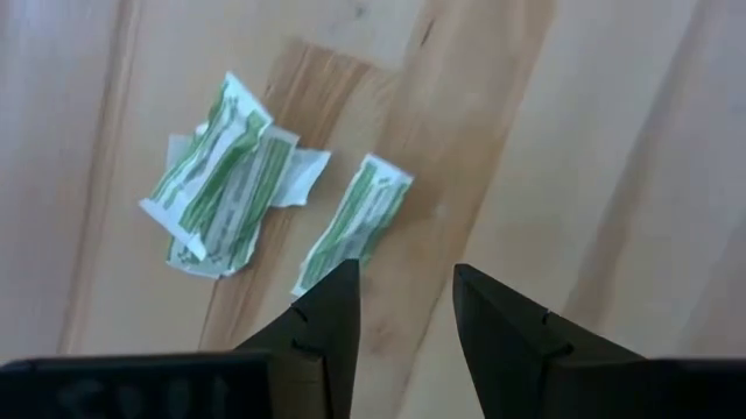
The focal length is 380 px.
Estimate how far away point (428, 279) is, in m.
0.142
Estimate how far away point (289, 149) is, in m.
0.134
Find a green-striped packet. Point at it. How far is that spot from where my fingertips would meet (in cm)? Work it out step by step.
Where the fingertips would meet: at (411, 278), depth ≈ 11.0 cm
Green-striped packet: at (381, 182), depth ≈ 13.4 cm
Forward = object depth − fingertip depth = 13.4 − 11.0 = 2.4 cm
Right of the fingertips ≈ -0.8 cm
Down from the fingertips ≈ -3.0 cm
Total distance = √(forward² + right² + down²) = √(2.4² + (-0.8)² + (-3.0)²) = 3.9 cm
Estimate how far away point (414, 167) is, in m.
0.135
